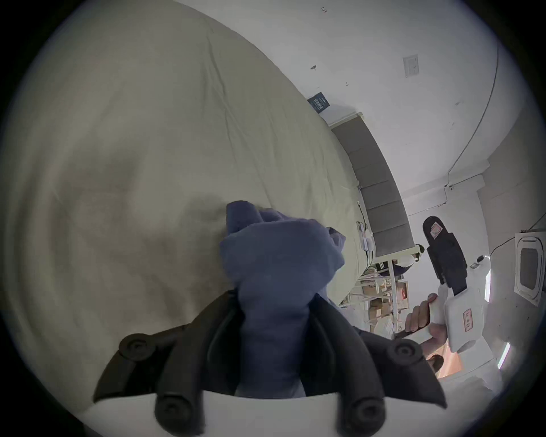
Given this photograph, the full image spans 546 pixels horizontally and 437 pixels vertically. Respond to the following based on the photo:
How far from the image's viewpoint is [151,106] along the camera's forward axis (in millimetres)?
94

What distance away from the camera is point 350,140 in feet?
3.63

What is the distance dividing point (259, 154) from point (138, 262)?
0.19 m

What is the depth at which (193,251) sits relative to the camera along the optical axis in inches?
4.23

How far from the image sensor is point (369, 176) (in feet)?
3.30

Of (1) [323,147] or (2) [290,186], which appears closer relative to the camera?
(2) [290,186]

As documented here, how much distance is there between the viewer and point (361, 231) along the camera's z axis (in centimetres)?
77.1

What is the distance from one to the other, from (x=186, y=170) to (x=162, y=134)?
0.133 feet

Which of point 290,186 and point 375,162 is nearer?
point 290,186

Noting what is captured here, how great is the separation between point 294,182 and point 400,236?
101.0 cm

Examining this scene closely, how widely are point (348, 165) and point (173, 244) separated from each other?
1139 millimetres

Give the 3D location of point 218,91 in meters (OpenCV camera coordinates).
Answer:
(-0.078, -0.179, 0.171)

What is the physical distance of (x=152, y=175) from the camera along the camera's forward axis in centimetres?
9.3

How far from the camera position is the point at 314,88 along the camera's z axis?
2.934ft

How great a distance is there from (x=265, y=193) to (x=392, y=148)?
2298mm

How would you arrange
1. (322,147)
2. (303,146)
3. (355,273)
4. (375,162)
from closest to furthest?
(303,146), (355,273), (322,147), (375,162)

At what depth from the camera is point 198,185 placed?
125mm

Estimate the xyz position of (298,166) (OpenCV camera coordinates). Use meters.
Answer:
(0.051, -0.108, 0.312)

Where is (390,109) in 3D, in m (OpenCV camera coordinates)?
(1.117, -1.048, 1.035)

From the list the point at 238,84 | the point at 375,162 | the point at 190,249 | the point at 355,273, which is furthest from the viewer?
the point at 375,162

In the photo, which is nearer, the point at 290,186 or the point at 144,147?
the point at 144,147

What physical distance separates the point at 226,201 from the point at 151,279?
0.305 feet

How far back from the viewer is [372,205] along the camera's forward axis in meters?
0.97
